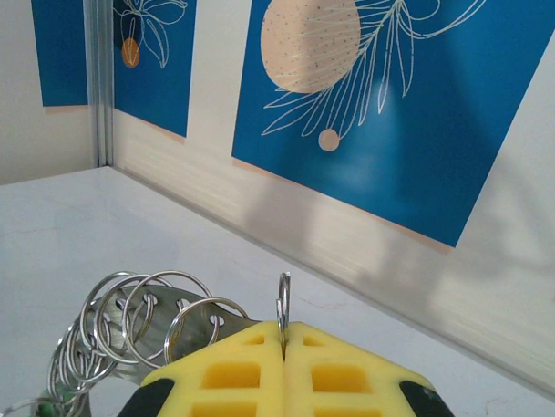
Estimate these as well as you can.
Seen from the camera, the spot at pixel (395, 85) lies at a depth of 48.8 cm.
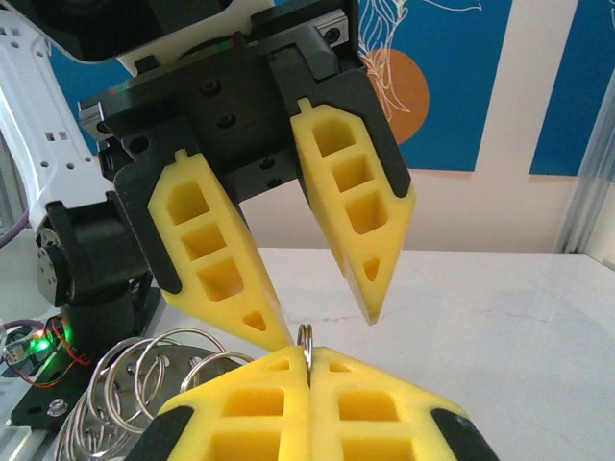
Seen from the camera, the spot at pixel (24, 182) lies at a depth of 30.6 cm.
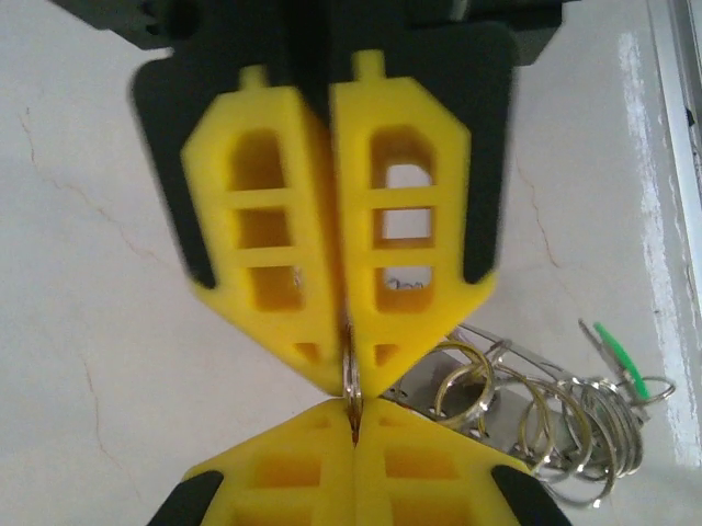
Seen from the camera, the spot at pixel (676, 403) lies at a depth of 22.4 cm.
